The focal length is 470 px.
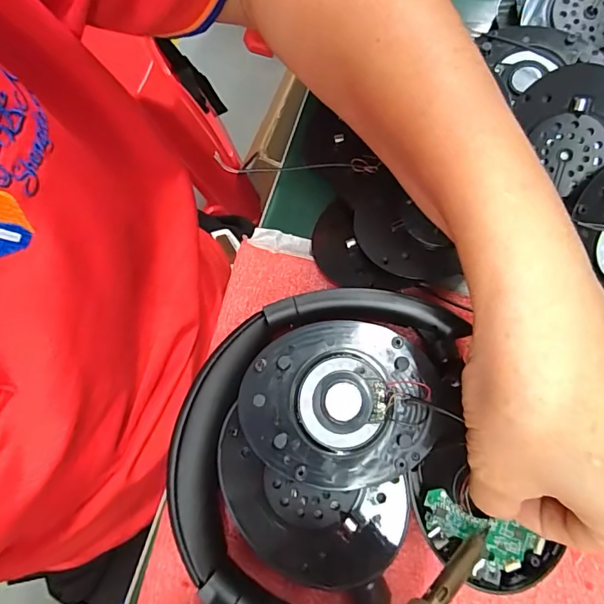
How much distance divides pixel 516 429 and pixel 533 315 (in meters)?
0.04

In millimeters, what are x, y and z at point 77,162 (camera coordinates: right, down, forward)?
(-96, -61, 210)

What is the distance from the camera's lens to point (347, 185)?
255 millimetres

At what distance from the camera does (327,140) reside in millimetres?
264

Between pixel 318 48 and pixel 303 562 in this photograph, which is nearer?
pixel 318 48

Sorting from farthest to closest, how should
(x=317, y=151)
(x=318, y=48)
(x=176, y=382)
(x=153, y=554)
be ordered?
(x=176, y=382), (x=317, y=151), (x=153, y=554), (x=318, y=48)

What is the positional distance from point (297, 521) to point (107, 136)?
20.0cm

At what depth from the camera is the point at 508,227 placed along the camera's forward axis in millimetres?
135

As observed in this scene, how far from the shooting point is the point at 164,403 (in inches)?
13.77

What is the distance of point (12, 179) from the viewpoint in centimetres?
17.9

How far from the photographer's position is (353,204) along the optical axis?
25.3cm

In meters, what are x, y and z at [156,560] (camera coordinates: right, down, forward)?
(-0.066, 0.119, 0.241)

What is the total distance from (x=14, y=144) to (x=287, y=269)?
13.0 centimetres

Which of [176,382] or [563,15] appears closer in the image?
[563,15]

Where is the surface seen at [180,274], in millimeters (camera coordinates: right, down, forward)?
(-81, -20, 330)

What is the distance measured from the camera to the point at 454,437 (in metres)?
0.23

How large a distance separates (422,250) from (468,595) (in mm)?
162

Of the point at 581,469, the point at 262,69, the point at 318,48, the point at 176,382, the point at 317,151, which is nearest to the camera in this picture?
the point at 581,469

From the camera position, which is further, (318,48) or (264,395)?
(264,395)

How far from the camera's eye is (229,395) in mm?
228

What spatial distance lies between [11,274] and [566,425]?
0.663ft

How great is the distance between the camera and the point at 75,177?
0.21 meters

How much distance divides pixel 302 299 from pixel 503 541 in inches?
5.51
